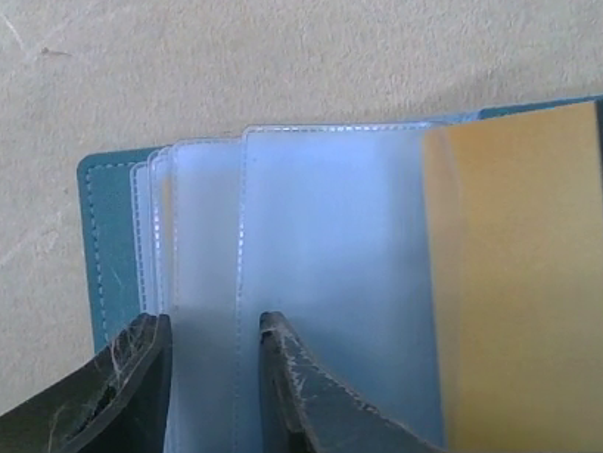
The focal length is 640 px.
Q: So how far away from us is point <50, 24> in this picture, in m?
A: 0.163 metres.
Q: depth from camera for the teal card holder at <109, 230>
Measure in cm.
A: 15.7 centimetres.
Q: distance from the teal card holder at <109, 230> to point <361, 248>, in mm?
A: 63 millimetres.
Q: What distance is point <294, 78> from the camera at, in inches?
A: 6.4 inches.
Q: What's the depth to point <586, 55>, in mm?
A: 161 millimetres.
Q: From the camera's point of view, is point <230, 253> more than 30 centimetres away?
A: No.
